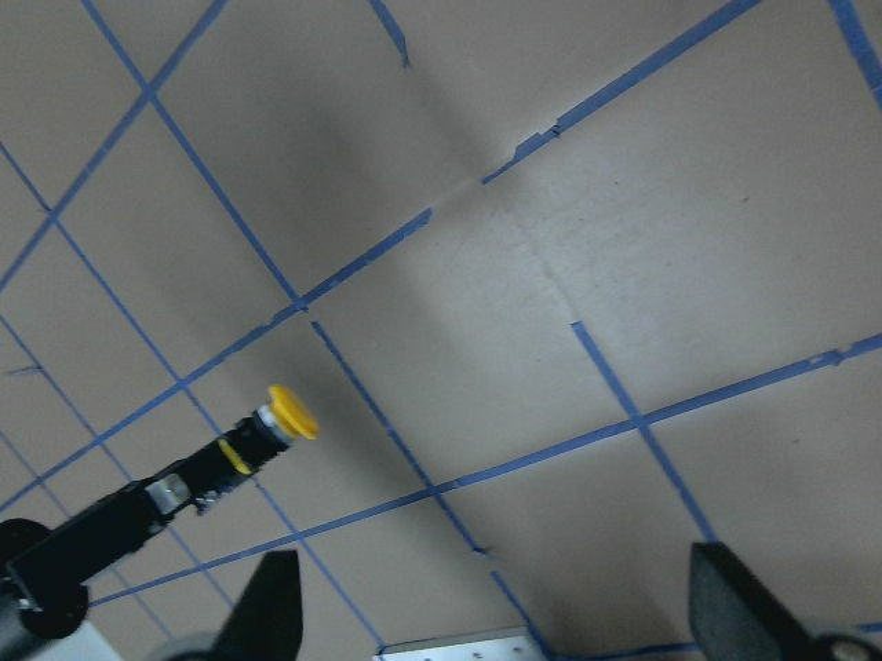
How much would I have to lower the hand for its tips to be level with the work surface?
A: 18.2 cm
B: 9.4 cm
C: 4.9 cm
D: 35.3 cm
D
